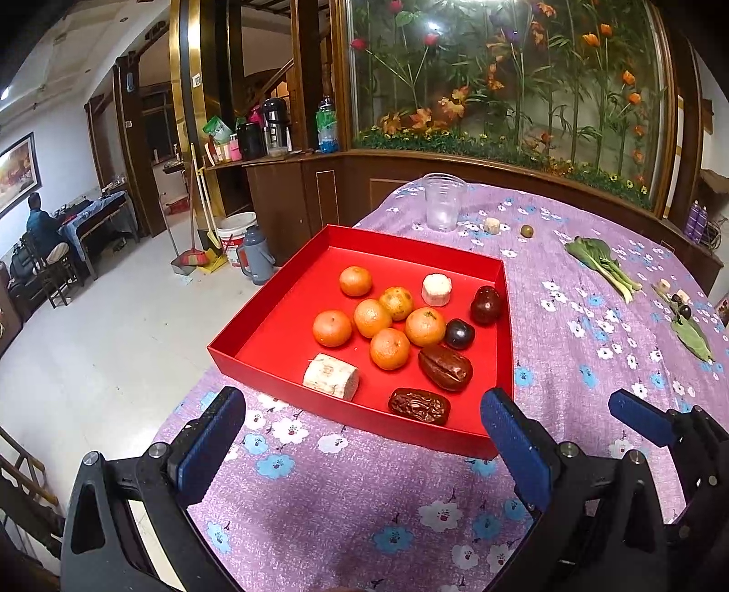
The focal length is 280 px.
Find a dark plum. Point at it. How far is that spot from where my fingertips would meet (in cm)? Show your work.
Where the fingertips would meet: pixel (363, 379), depth ≈ 13.1 cm
Dark plum: pixel (459, 334), depth ≈ 23.7 cm
Ahead = object depth - fingertip depth = 23.7 - 13.1 = 10.6 cm
Right of the fingertips ≈ 8.5 cm
Down from the fingertips ≈ -1.1 cm
Distance = sqrt(ahead^2 + right^2 + down^2) = sqrt(10.6^2 + 8.5^2 + (-1.1)^2) = 13.6 cm
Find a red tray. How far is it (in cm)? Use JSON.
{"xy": [283, 319], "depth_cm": 27.3}
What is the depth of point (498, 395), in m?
0.096
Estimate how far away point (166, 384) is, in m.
1.123
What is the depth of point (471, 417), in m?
0.193
